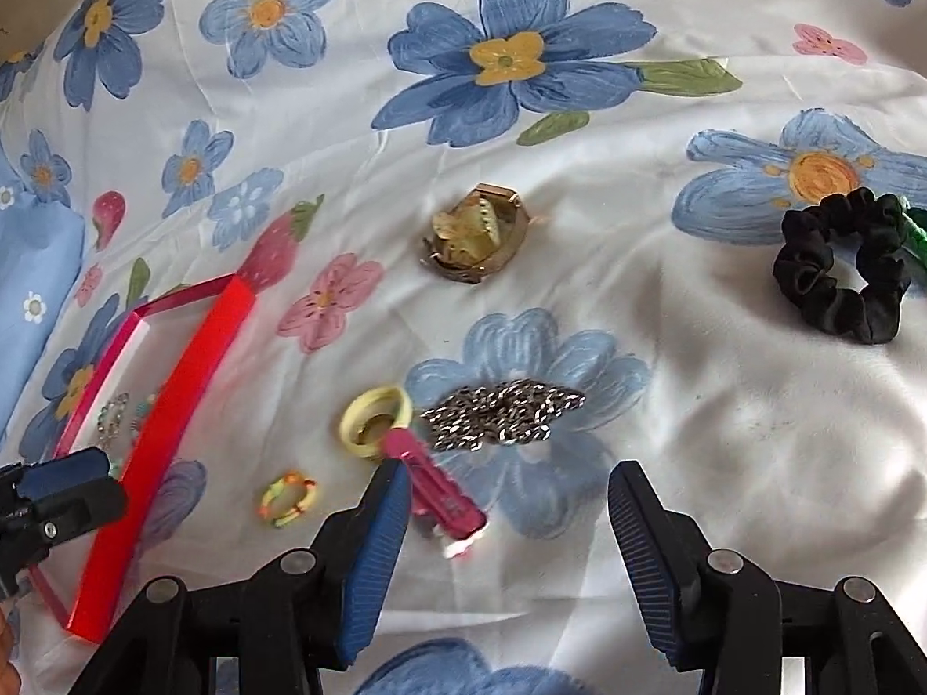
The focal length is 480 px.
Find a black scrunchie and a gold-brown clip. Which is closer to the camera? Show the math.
Black scrunchie: pixel (841, 270), depth: about 15.8 cm
Gold-brown clip: pixel (476, 243), depth: about 24.3 cm
Compare the depths: 15.8 < 24.3
Answer: black scrunchie
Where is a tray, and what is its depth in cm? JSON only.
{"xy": [182, 403], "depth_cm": 25.9}
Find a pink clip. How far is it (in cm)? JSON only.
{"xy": [437, 490], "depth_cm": 16.5}
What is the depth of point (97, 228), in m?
0.563
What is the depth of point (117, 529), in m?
0.198
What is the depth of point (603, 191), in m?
0.248
